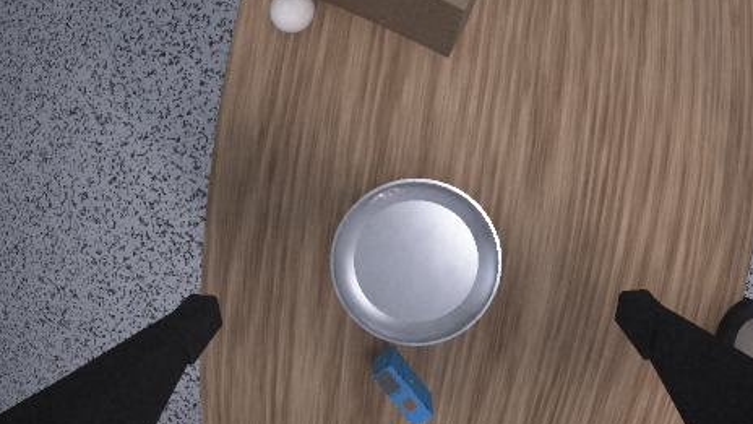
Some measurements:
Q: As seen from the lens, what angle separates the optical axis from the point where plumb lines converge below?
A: Approximately 7°
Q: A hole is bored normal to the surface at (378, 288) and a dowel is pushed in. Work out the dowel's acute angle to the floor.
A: Approximately 90°
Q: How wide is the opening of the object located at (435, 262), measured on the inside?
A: Approximately 15.5 cm
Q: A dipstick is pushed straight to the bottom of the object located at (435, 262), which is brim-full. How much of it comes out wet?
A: Approximately 1.1 cm
